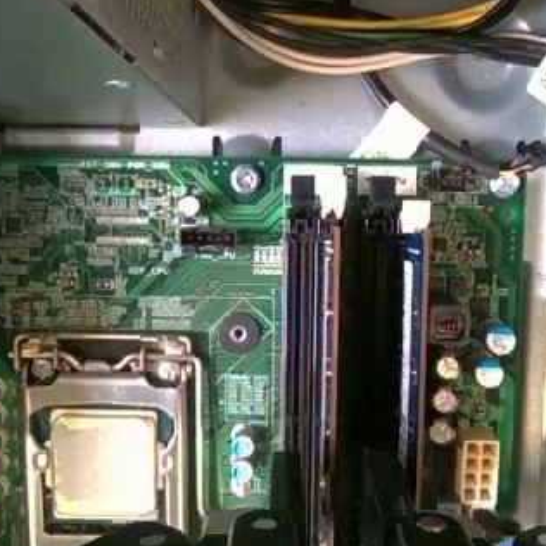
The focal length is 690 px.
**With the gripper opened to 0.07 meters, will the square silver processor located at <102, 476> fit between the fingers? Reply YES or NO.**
YES

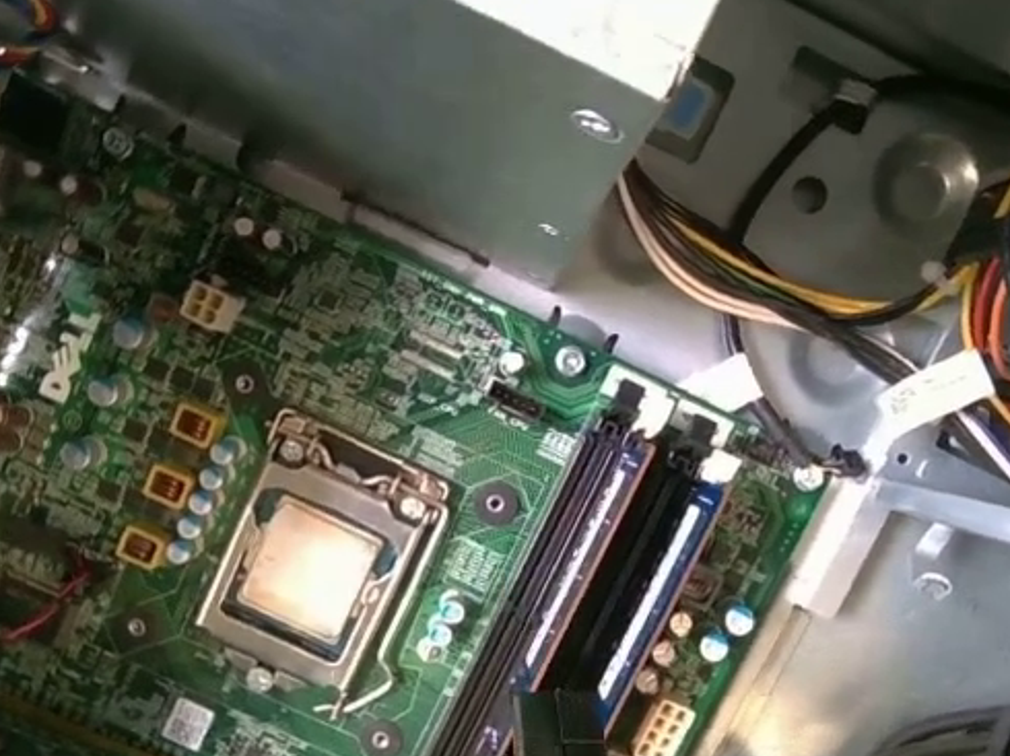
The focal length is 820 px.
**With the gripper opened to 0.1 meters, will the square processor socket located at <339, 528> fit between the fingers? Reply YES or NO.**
YES

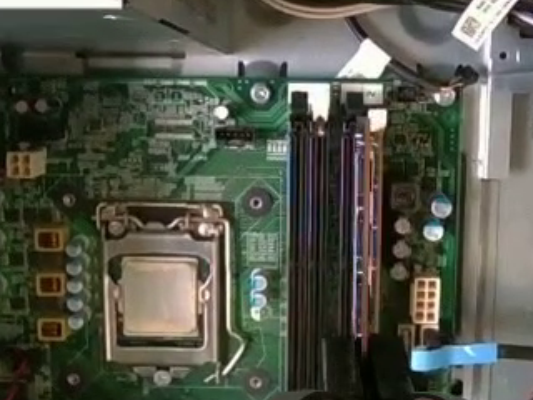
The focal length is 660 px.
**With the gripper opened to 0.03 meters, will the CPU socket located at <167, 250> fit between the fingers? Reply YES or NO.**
NO

